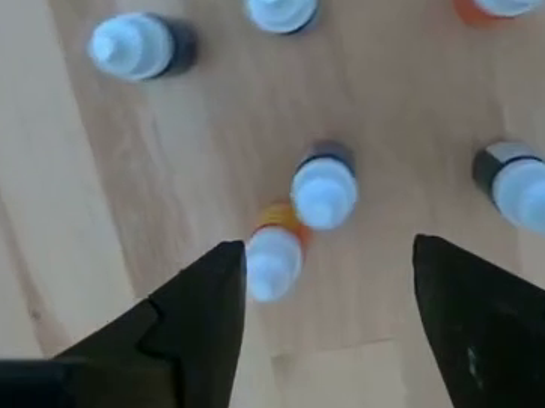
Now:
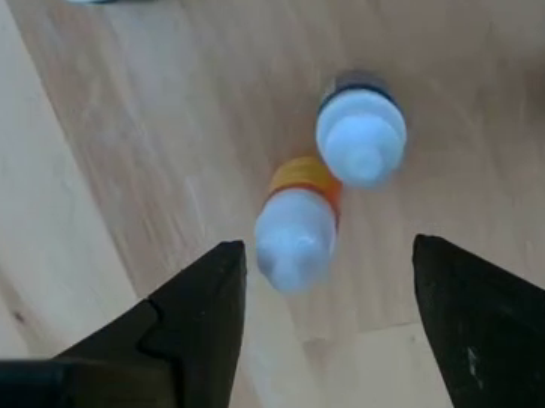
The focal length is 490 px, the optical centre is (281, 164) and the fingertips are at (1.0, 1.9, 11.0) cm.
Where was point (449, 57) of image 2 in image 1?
[399, 137]
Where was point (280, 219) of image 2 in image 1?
[261, 249]
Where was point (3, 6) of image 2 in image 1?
[63, 71]
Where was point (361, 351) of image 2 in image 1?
[317, 367]
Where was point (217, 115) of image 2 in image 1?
[219, 164]
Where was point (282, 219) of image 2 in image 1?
[263, 249]
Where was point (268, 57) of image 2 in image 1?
[263, 123]
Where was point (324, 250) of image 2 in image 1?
[289, 274]
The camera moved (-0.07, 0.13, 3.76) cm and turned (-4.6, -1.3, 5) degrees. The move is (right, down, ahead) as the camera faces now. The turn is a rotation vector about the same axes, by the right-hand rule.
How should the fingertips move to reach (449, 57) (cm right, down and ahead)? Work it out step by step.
Match in image 1: (399, 137)
Lens distortion: small
Corrected for the turn = (399, 137) rotated by (4.6, 1.3, -5) degrees = (407, 86)
Shift in x = 407 - 449 = -42 px
Pixels from centre = 407 - 281 = 126 px
Depth = (focal length * move right - pixels from centre * move ahead) / shift = (490 * (-0.07) - 126 * 3.76) / (-42) = (-34.3 - 473.76) / (-42) = -508.06 / (-42) = 12.1 cm
Right of the camera = (x - centre x) * depth / focal length = (449 - 281) * 12.1 / 490 = 4.1 cm
Down from the camera = (y - centre y) * depth / focal length = (57 - 164) * 12.1 / 490 = -2.6 cm
Offset = (right, down, depth) - fingertips = (4.1, -2.6, 12.1) - (1.0, 1.9, 11.0) = (3.1, -4.5, 1.1) cm
Between the fingers? no
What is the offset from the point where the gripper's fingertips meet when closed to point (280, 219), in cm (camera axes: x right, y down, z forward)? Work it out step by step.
Match in image 1: (261, 249)
Lens distortion: small, but the parallax is too slight for a reliable depth
Depth by eye: about 10.2 cm
Right of the camera = (x - centre x) * depth / focal length = (280 - 281) * 10.2 / 490 = 0.0 cm
Down from the camera = (y - centre y) * depth / focal length = (219 - 164) * 10.2 / 490 = 1.1 cm
Offset = (right, down, depth) - fingertips = (0.0, 1.1, 10.2) - (1.0, 1.9, 11.0) = (-1.0, -0.8, -0.8) cm
Between the fingers? yes
